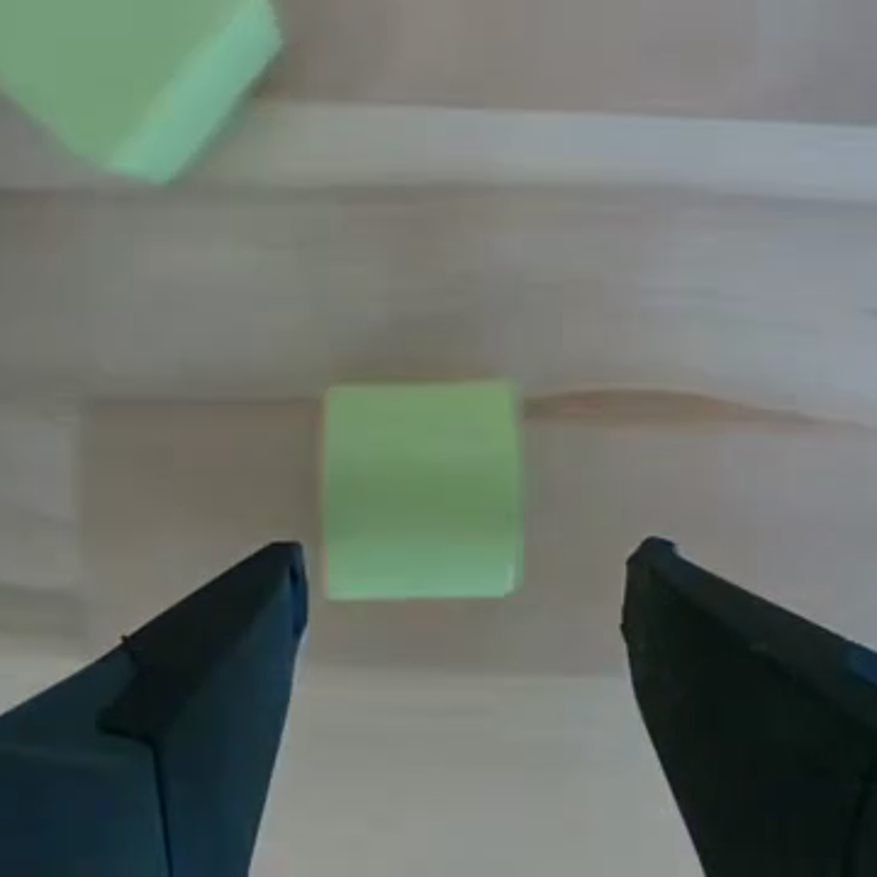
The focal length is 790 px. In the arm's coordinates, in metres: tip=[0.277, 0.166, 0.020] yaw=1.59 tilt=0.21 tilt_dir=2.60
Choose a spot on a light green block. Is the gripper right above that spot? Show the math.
Light green block: pixel (420, 488)
Where the gripper would land: (429, 556)
Gap right in the picture ≈ -0.001 m
Gap up in the picture ≈ 0.010 m
Picture right, in the arm's axes = (cos(yaw), sin(yaw)) = (cos(1.59), sin(1.59)) = (-0.019, 1.000)
Picture up, in the arm's axes = (-sin(yaw), cos(yaw)) = (-1.000, -0.019)
Move = gap right × picture right + gap up × picture up = -0.001 × (-0.019, 1.000) + 0.010 × (-1.000, -0.019) = (-0.010, -0.001) m
New position = tip + move = (0.277, 0.166) + (-0.010, -0.001) = (0.267, 0.165) m
Distance to move = √((-0.010)² + (-0.001)²) = 0.010 m
Lined up (within 0.02 m)? 0.010 < 0.02, so yes
